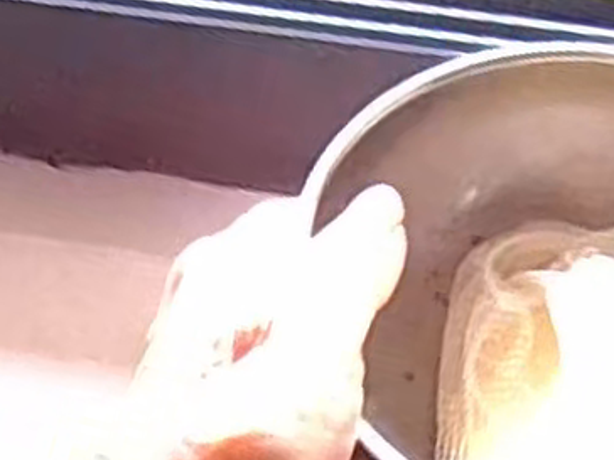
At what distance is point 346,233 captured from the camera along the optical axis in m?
0.284

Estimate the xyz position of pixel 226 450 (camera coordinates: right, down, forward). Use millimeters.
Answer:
(-14, 38, 211)

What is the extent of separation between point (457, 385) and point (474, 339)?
1.2cm

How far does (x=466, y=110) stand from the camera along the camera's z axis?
0.314 metres

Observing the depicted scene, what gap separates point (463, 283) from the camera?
1.026 ft

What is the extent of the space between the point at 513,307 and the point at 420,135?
51mm

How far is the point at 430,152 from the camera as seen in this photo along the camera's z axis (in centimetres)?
32.0

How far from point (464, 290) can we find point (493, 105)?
4.9 centimetres

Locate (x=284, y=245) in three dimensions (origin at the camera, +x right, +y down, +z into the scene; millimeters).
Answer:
(-5, 3, 277)

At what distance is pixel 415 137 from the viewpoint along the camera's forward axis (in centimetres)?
31.7

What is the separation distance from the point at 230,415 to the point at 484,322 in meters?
0.103

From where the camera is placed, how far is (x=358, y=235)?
0.285m

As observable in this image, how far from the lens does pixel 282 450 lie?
215mm

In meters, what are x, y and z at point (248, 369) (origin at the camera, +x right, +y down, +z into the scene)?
(-0.011, 0.026, 0.228)

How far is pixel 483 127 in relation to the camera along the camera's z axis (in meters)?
0.318

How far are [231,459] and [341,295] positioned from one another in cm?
6.5

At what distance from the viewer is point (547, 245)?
0.314m
